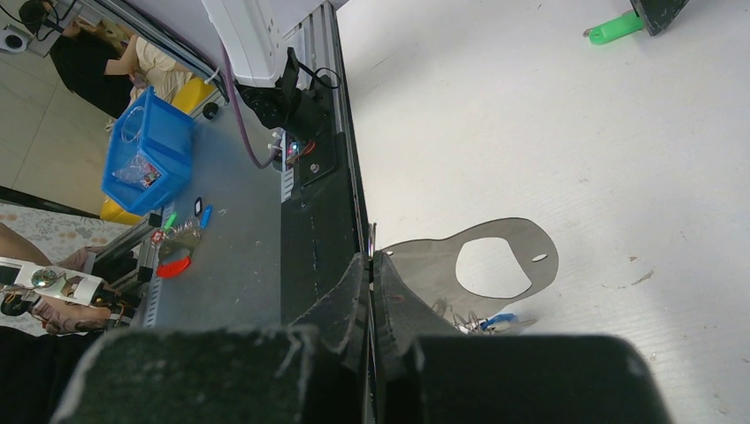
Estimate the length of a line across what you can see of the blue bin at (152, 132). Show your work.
Real size ≈ 23.9 cm
Edge pixels: (113, 199), (183, 113)
Size in pixels = √((183 - 113)² + (199 - 113)²) = 111 px
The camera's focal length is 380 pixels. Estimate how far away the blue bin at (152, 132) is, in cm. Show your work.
Depth = focal length · real size / size in pixels = 380 · 23.9 / 111 = 81.8 cm
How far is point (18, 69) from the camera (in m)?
2.139
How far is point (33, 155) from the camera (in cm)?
206.8
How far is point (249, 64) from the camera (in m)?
0.454
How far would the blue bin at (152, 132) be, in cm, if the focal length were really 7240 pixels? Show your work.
Depth = focal length · real size / size in pixels = 7240 · 23.9 / 111 = 1558.9 cm
